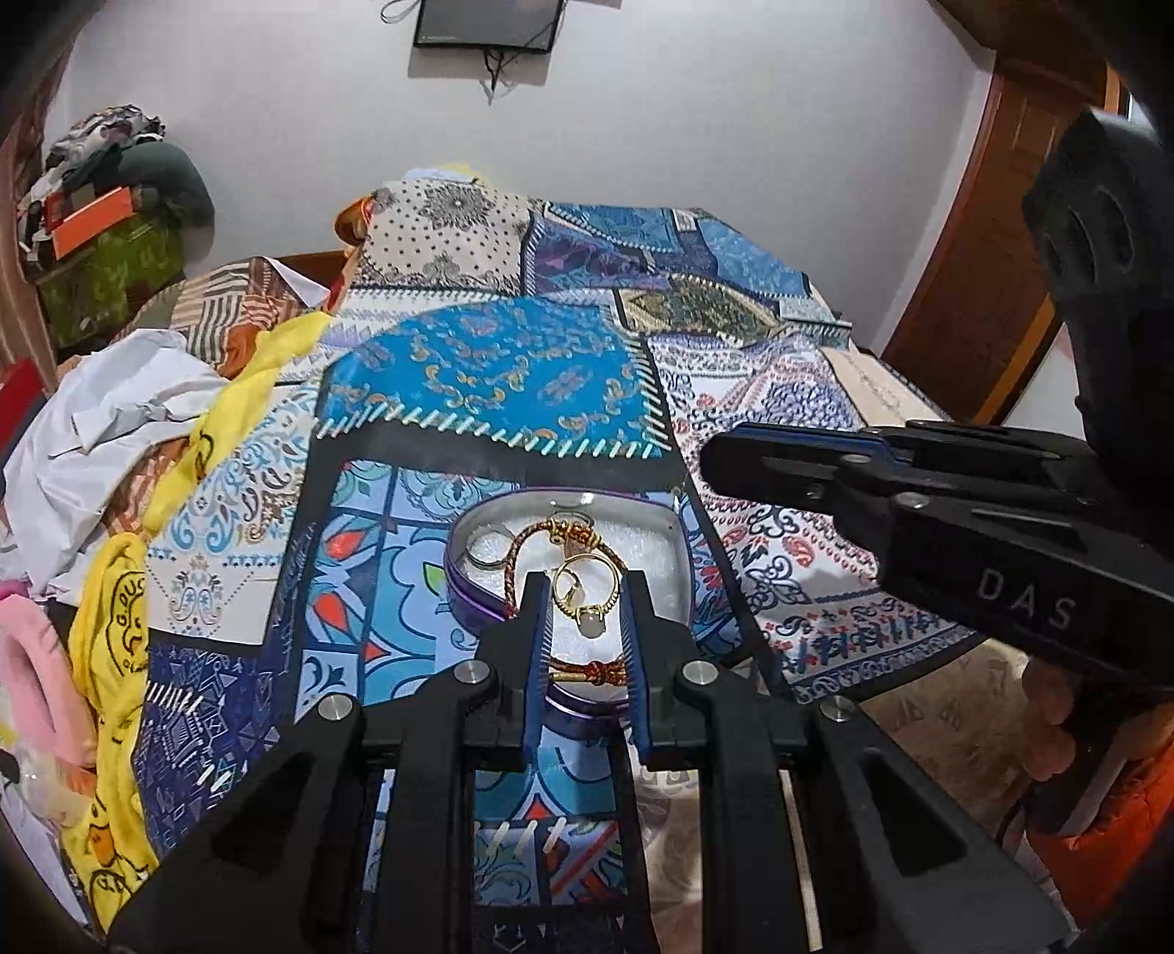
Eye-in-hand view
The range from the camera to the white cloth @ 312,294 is 28.9in.
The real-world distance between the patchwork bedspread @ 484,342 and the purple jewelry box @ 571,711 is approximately 10.3in.
